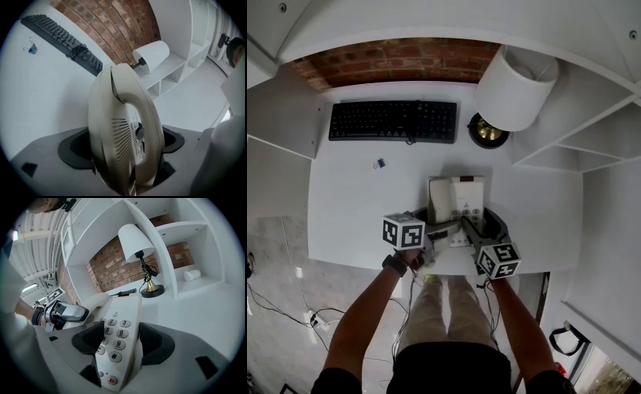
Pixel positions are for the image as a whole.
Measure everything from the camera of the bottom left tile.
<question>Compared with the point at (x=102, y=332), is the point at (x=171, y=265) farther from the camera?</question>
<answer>yes</answer>
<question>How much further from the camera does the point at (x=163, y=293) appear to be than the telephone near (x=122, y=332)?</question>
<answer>150 millimeters farther.</answer>
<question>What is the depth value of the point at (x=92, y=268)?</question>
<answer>Roughly 695 millimeters.</answer>
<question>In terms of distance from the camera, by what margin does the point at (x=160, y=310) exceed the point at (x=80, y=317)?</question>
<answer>97 millimeters farther.</answer>
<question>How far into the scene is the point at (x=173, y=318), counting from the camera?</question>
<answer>Somewhere near 123 millimeters.</answer>
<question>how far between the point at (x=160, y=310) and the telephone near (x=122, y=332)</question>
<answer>Roughly 147 millimeters.</answer>
